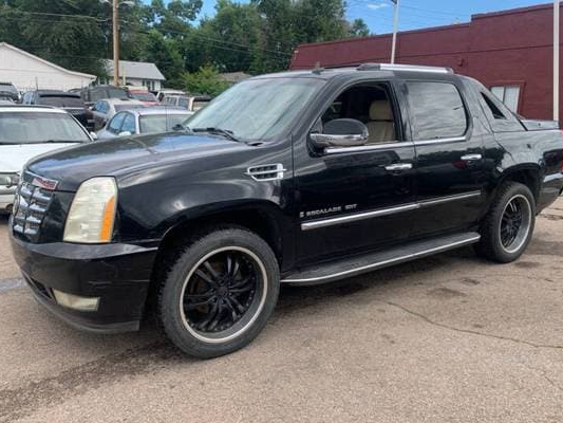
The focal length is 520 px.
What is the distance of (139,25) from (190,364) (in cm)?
6395

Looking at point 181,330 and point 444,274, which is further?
point 444,274

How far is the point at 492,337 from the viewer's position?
376 centimetres

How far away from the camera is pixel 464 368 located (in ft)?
10.9

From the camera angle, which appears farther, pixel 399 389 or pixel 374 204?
pixel 374 204

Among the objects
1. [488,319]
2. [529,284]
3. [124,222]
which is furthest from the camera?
[529,284]

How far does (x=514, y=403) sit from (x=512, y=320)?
124 centimetres

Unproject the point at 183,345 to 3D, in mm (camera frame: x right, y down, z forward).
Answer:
(-627, 854, 3335)

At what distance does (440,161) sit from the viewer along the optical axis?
4522 mm

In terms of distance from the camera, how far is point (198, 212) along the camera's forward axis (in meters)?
3.27

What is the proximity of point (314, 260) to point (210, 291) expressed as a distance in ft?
2.87

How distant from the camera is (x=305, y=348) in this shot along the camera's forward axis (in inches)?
142

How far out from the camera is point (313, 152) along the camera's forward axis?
3.78 metres

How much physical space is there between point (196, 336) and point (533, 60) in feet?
49.8

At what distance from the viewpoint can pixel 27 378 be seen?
3246mm

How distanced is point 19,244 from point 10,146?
16.1 ft

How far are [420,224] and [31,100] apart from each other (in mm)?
17530

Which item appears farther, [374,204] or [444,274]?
[444,274]

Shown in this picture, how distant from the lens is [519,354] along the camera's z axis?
11.5 ft

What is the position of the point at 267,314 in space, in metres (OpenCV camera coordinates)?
(-0.10, 0.73, 3.68)

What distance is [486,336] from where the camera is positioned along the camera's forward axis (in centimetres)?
378

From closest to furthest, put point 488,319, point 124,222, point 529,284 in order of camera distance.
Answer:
point 124,222 → point 488,319 → point 529,284

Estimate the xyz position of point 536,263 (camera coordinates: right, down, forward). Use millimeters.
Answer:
(2753, 565, 5539)
